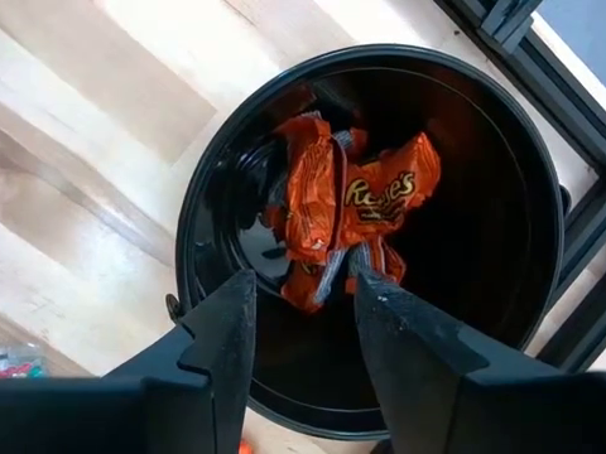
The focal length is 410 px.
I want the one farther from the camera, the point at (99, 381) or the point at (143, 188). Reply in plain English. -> Of the point at (99, 381) and the point at (143, 188), the one sitting further away is the point at (143, 188).
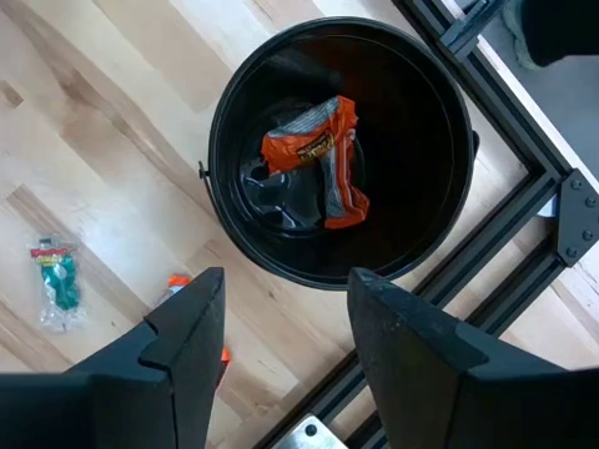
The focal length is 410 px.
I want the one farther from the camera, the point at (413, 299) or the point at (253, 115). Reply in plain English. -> Of the point at (413, 299) and the point at (253, 115), the one sitting further away is the point at (253, 115).
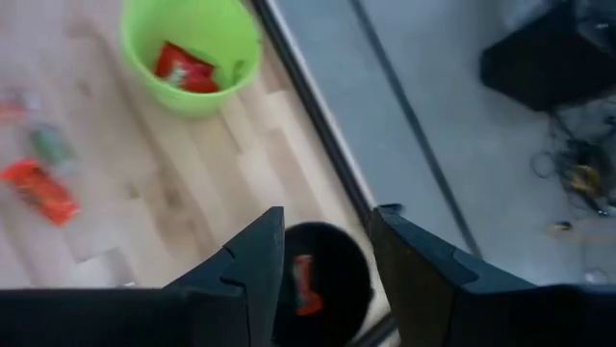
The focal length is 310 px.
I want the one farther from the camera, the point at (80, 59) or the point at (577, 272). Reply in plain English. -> Of the point at (80, 59) and the point at (577, 272), the one sitting further away is the point at (577, 272).
